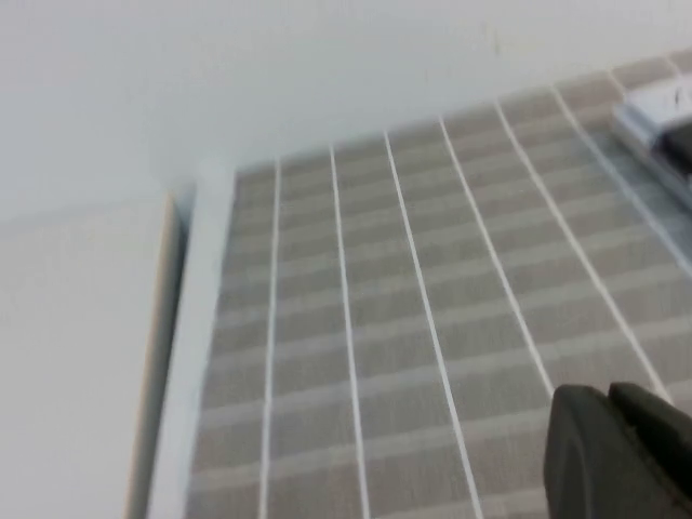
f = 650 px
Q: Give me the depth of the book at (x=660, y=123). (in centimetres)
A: 47.7 cm
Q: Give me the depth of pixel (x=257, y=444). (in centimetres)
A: 36.8 cm
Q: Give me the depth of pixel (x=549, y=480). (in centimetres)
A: 11.3 cm
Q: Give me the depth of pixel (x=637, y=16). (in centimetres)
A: 56.5 cm
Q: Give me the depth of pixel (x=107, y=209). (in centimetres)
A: 62.6 cm
